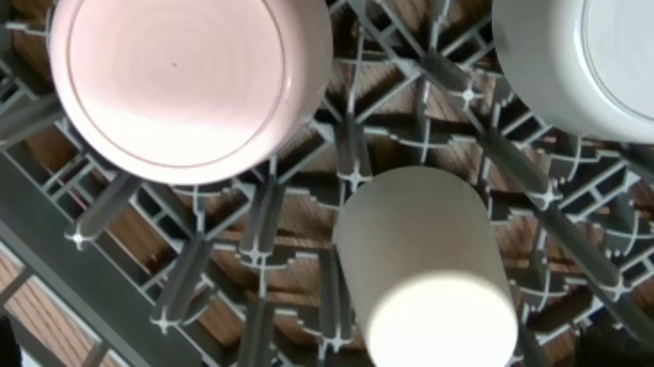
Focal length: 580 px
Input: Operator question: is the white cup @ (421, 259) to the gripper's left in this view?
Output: no
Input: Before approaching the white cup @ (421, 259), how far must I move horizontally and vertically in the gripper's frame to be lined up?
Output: 4.7 centimeters right; 6.2 centimeters down
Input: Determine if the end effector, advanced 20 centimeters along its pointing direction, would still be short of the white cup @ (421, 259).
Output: no
